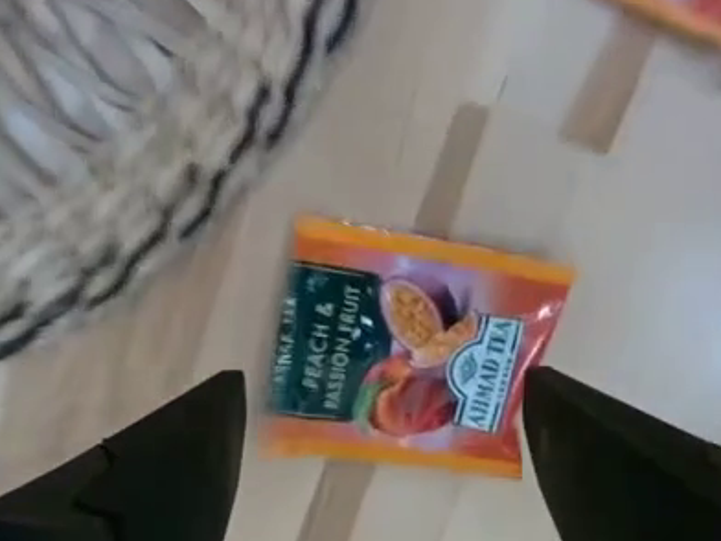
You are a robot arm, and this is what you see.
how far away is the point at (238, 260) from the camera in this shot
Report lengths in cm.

15.8

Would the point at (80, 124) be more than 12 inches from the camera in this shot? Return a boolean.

false

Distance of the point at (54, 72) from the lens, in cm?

13.9

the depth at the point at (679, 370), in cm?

18.8

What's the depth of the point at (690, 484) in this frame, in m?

0.065

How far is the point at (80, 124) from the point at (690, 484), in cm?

14.2

